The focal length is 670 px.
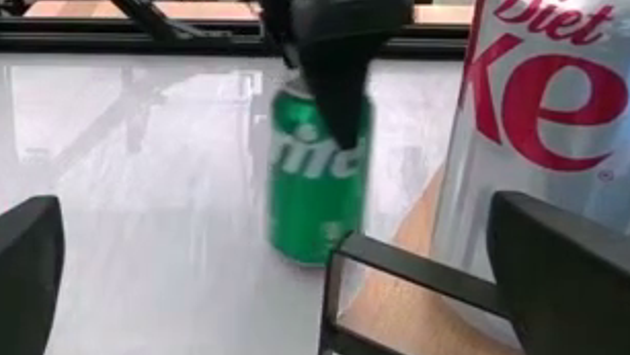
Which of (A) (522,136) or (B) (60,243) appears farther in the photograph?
(A) (522,136)

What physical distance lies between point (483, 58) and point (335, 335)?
10.2cm

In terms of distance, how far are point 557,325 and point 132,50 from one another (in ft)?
2.482

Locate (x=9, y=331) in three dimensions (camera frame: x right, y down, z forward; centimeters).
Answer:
(-3.9, 2.0, 8.2)

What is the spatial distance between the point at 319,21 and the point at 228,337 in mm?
210

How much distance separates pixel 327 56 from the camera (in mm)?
351

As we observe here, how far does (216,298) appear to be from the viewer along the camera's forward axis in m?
0.450

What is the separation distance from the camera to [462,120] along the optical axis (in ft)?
0.651

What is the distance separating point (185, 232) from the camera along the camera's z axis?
1.655ft

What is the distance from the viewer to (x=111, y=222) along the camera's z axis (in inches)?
20.03

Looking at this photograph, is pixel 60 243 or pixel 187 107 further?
pixel 187 107

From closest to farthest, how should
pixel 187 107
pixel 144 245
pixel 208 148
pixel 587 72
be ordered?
pixel 587 72, pixel 144 245, pixel 208 148, pixel 187 107

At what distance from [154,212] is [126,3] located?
345mm

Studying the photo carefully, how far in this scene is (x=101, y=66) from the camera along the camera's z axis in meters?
0.748

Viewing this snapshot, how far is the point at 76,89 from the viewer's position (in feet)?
2.277

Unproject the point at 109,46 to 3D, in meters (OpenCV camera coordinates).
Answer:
(-0.253, -0.161, 0.782)

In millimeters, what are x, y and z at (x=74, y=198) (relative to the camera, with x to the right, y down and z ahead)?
(-199, 17, 530)

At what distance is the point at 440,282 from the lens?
7.64 inches

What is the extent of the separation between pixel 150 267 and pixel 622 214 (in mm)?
354

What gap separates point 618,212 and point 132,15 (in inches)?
27.01

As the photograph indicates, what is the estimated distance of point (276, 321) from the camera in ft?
1.440

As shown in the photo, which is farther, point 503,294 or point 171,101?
point 171,101

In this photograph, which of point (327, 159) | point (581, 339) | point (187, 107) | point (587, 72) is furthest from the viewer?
point (187, 107)
